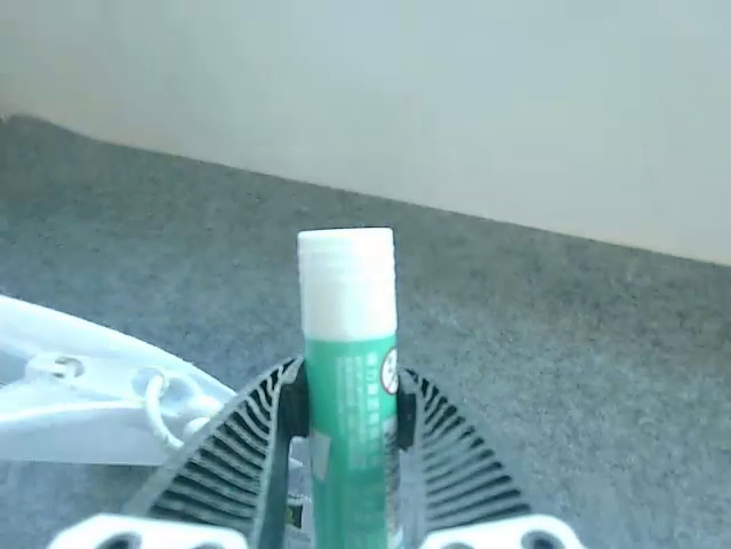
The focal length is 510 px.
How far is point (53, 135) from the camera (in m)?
0.572
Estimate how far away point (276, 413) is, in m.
0.107
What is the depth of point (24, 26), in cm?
50.8
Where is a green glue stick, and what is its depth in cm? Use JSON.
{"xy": [346, 263], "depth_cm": 11.2}
